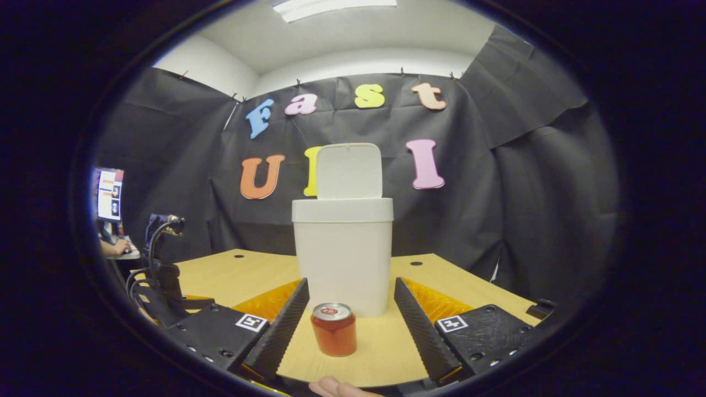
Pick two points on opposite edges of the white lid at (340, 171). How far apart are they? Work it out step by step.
Actual size ≈ 19.4 cm
Edges: (317, 172), (381, 170)
Apparent size = √((381 − 317)² + (172 − 170)²) = 64 px
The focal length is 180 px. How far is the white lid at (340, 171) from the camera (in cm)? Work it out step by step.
Depth = focal length × actual size / apparent size = 180 × 19.4 / 64 = 54.6 cm
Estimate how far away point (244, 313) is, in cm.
6.6
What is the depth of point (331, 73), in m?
1.065
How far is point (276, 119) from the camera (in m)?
1.000
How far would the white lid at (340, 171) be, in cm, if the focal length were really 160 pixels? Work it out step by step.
Depth = focal length × actual size / apparent size = 160 × 19.4 / 64 = 48.5 cm
